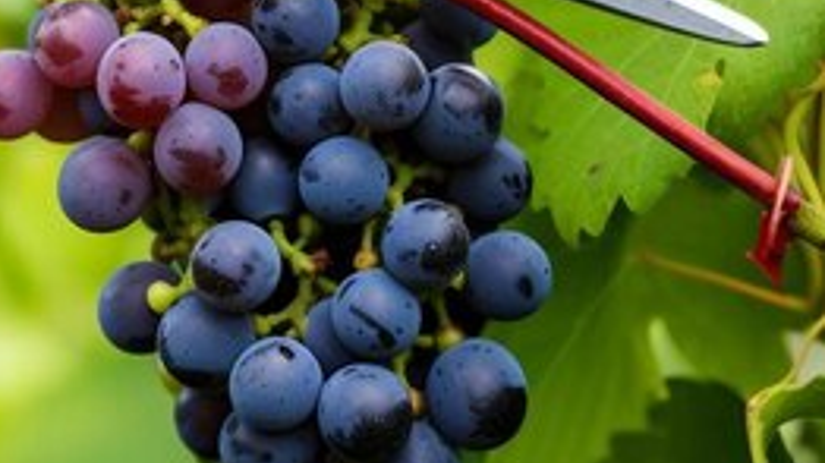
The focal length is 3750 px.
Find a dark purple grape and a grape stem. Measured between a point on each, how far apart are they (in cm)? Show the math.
Dark purple grape: at (477, 395), depth ≈ 59.5 cm
Grape stem: at (593, 77), depth ≈ 61.3 cm
Offset across the image ≈ 5.4 cm
Depth offset = 61.3 - 59.5 = 1.8 cm
Straight-line distance = √(offset across the image² + depth offset²) = √(5.4² + 1.8²) = 5.7 cm
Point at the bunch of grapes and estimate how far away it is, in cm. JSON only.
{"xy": [303, 303], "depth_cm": 60.6}
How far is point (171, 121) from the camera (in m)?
0.60
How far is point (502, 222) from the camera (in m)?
0.62
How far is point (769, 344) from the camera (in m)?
0.73
